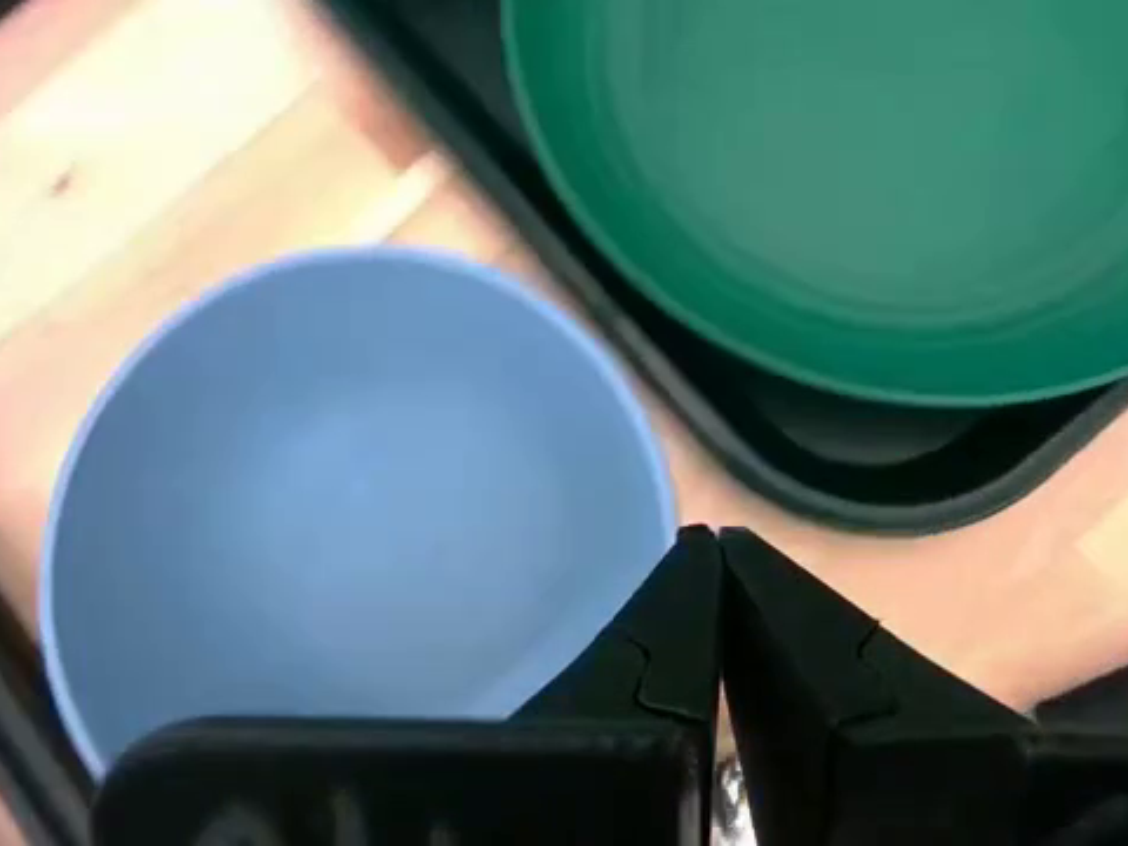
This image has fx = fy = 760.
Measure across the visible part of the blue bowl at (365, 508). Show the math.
True span ~ 14.5 cm
Edge pixels: (49, 537), (655, 448)
Apparent span = sqrt((655 - 49)**2 + (537 - 448)**2) = 613 px
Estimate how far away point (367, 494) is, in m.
0.242
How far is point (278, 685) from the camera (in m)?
0.214
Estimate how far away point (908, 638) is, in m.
0.241
